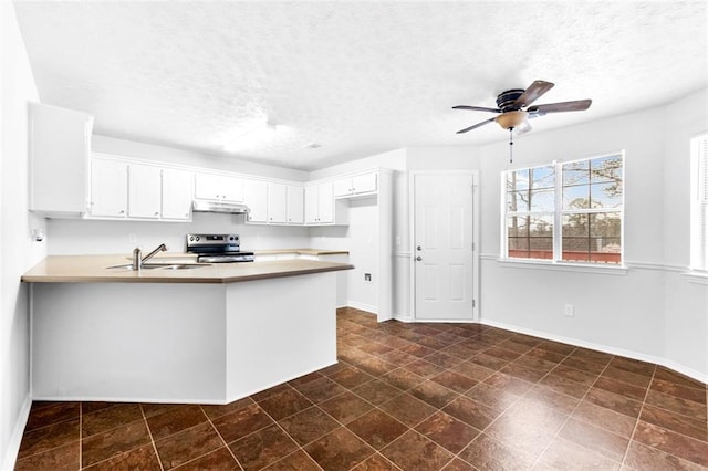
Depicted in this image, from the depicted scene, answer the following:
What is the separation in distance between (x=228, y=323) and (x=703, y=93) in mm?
4380

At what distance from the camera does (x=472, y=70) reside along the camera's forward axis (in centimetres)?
243

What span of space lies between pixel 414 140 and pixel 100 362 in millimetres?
3995

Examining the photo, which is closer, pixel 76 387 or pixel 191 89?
pixel 76 387

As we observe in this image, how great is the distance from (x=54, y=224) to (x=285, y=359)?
352cm

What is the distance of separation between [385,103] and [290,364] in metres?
2.57

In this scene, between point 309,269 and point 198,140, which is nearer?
point 309,269

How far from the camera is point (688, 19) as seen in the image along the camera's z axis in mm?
1855

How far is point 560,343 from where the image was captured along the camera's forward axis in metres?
3.66

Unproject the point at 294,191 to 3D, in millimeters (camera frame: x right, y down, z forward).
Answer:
(-1099, -812, 5887)

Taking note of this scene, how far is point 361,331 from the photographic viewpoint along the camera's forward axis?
411cm

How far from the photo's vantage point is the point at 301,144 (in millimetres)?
4449

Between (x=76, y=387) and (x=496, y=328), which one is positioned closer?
(x=76, y=387)

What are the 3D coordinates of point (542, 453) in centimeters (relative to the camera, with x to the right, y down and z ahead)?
(108, 125, 181)

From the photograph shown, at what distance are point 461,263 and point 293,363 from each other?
2.78m

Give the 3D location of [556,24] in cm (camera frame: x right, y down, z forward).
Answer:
(122, -126, 190)

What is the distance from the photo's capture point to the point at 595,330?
347 cm

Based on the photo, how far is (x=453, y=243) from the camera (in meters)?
4.50

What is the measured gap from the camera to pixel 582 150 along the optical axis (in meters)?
3.60

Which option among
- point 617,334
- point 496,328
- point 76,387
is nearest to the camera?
point 76,387

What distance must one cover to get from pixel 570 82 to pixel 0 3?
3642 mm

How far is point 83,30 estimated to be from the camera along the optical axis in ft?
6.49

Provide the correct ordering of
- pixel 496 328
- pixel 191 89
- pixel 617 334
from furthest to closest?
1. pixel 496 328
2. pixel 617 334
3. pixel 191 89
